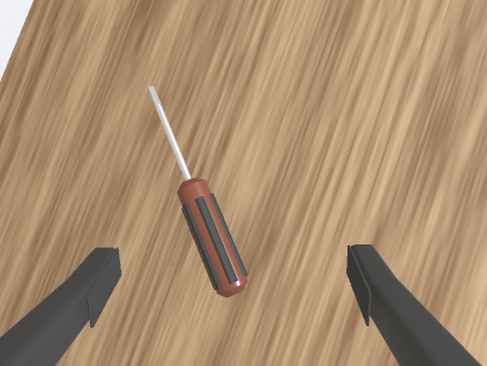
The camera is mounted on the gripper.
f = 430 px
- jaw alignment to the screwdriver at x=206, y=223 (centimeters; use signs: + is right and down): [-1.3, -0.1]
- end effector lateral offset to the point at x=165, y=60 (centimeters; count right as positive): -3.8
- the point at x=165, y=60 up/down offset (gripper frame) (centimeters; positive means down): -6.8
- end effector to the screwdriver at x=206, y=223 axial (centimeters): 2.9
